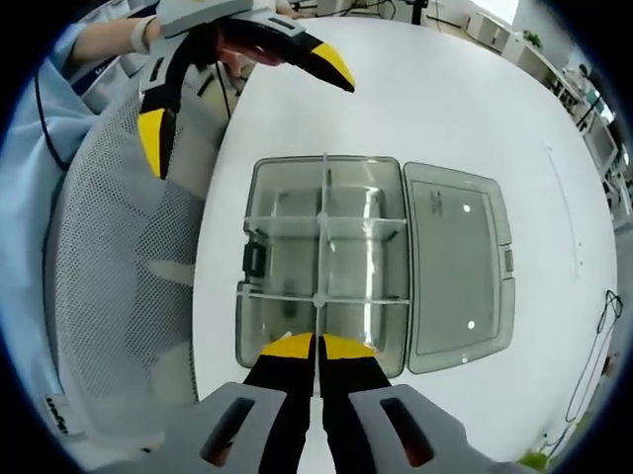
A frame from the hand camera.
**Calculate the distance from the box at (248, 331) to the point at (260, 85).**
about 33.2 centimeters

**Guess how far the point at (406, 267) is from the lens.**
about 13.7 centimeters

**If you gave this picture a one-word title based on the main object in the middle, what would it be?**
Organizer

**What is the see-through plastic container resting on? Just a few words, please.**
On a white table

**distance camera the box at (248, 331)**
about 13.2 centimeters

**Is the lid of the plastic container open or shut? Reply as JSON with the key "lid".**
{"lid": "open"}

